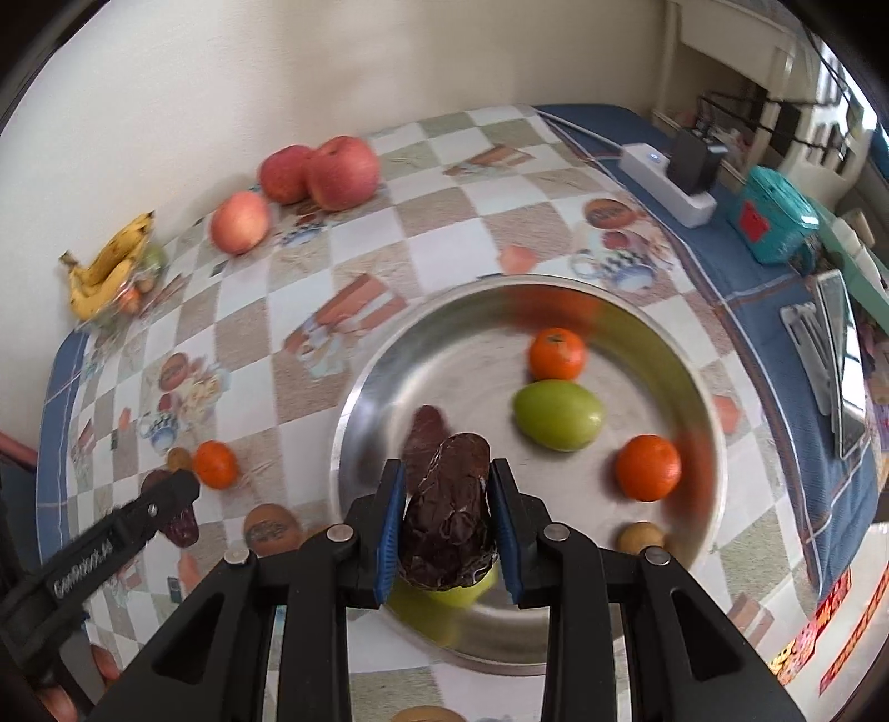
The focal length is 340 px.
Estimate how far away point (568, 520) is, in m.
0.18
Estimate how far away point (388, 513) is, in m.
0.09
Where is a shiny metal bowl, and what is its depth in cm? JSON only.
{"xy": [458, 354], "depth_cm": 22.7}
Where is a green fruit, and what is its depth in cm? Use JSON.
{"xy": [560, 415], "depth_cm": 17.5}
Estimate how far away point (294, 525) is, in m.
0.20
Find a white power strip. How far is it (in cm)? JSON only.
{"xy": [643, 164], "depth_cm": 26.1}
